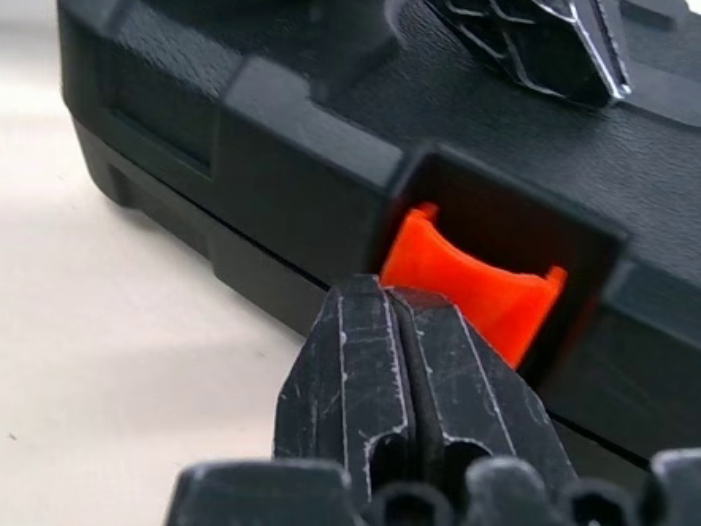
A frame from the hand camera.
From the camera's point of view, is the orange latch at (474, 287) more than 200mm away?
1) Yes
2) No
2)
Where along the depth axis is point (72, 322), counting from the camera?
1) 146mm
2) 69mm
1)
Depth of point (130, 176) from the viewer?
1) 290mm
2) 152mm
2)
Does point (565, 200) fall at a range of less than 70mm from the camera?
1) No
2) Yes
1)
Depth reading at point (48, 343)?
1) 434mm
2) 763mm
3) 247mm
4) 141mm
4)
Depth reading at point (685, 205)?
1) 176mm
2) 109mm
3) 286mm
2)
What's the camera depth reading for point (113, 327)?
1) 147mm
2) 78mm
1)
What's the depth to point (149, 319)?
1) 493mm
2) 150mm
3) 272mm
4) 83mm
2)
